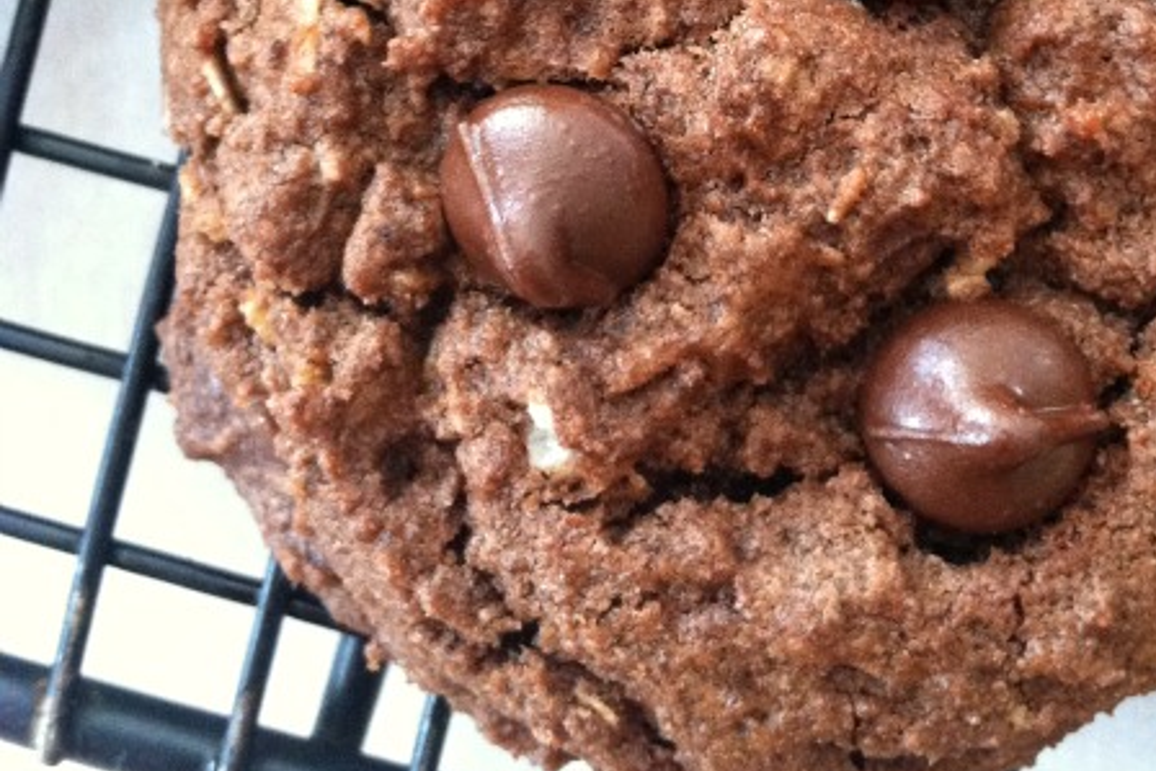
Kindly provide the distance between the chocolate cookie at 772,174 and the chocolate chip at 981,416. 0.017 m
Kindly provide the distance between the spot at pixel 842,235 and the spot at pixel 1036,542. 0.020 m
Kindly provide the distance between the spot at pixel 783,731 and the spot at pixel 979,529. 0.015 m
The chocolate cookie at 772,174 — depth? 0.158 m
